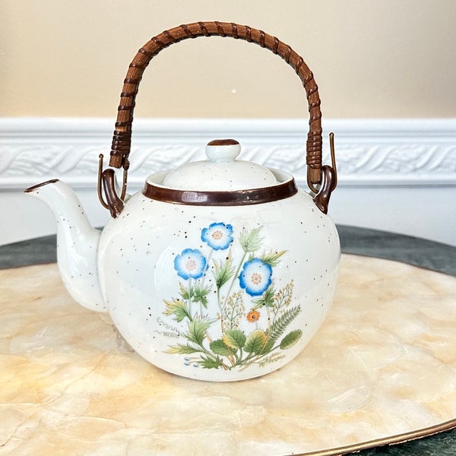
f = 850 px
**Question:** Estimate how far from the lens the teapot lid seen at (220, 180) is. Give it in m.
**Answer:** 0.500 m

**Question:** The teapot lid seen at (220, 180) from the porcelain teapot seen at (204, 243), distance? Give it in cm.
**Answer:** 4.5 cm

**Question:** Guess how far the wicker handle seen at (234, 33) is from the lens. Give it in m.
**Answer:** 0.502 m

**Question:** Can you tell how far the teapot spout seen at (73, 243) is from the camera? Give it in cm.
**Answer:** 52.7 cm

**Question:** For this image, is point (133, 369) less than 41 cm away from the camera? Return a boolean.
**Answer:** False

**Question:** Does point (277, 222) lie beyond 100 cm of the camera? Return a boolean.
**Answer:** False

